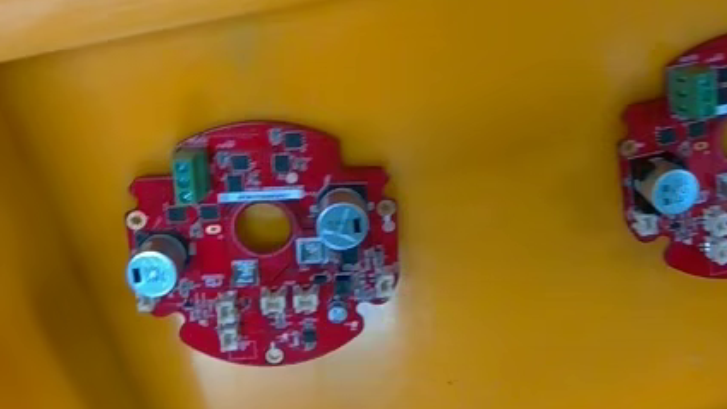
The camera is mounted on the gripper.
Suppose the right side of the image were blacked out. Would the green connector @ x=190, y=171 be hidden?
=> No
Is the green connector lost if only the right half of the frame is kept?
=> Yes
